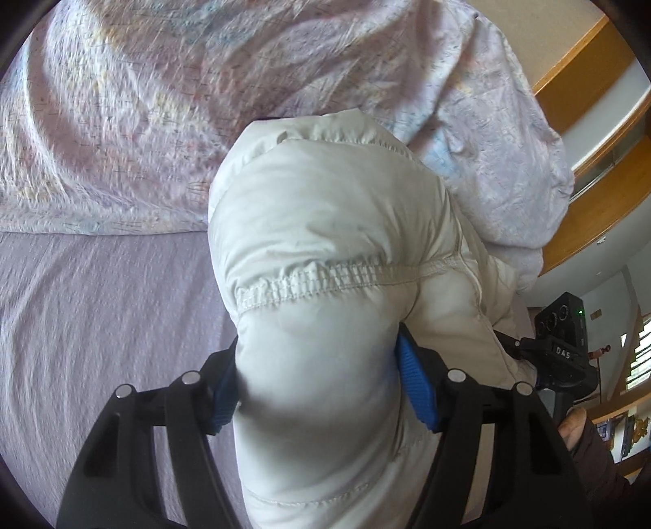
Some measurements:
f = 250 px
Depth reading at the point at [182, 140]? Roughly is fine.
Somewhere near 150 mm.
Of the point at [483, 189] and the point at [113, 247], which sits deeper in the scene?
Probably the point at [483, 189].
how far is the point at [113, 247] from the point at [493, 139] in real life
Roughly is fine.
About 420 mm apart.
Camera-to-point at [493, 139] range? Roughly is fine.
That's 227 mm.
